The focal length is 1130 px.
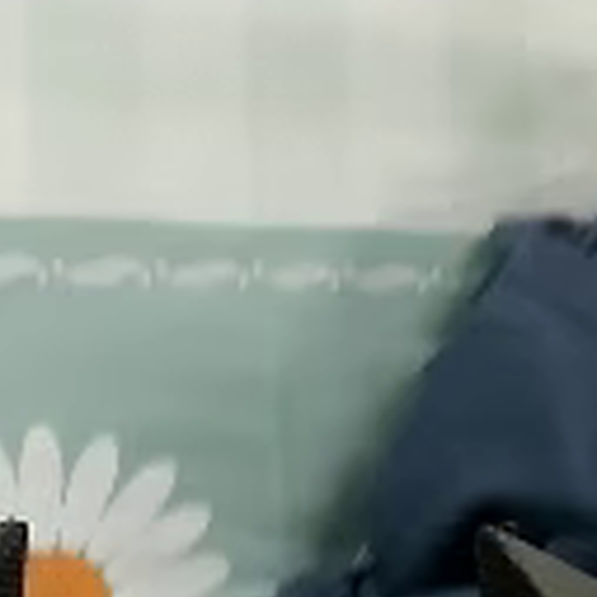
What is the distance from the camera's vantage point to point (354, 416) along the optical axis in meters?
0.395

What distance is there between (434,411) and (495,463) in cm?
2.6

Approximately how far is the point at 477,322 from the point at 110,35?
157 mm

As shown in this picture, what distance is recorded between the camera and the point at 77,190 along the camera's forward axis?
0.375m

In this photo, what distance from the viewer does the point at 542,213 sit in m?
0.440

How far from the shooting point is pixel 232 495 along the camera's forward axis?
0.372 m

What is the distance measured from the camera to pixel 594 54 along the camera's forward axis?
1.522 feet

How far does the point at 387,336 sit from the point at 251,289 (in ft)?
0.175

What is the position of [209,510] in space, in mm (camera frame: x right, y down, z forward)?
(-29, 70, 368)

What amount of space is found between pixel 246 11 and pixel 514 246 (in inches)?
4.98

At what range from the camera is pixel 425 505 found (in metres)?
0.352

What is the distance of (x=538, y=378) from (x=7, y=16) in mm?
209

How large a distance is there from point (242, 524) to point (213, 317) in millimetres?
70

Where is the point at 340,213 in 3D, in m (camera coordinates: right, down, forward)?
(0.015, -0.030, 0.408)

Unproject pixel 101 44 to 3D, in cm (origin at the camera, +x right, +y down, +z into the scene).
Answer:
(-6.7, -8.6, 38.8)

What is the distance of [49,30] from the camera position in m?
0.382

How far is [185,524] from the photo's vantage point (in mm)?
365

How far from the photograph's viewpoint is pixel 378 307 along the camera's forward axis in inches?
16.00
